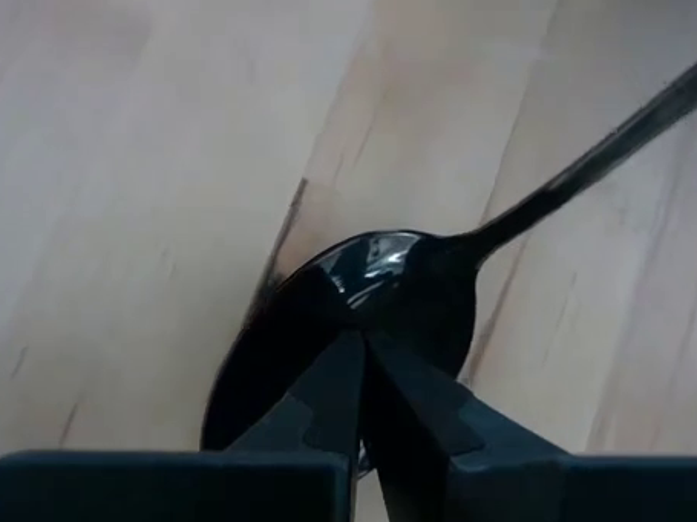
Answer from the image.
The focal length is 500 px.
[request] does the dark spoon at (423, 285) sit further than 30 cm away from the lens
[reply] Nope.
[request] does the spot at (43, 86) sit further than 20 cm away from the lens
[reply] Nope.
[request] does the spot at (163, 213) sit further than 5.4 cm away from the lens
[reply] Yep.
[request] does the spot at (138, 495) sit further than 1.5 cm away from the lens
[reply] Yep.
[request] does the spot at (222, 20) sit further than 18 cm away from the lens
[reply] Nope.
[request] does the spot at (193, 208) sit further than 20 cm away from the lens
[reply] Nope.
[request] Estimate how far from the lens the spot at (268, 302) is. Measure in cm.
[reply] 11.0 cm.
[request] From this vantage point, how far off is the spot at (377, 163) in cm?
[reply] 12.1 cm.
